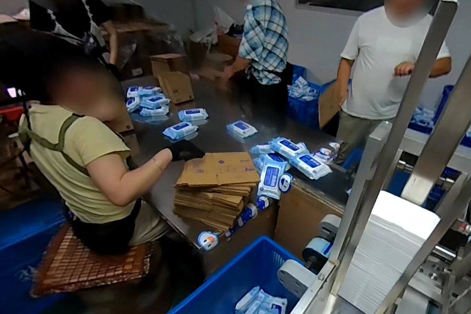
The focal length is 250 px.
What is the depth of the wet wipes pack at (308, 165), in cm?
113.4
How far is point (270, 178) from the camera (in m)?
1.137
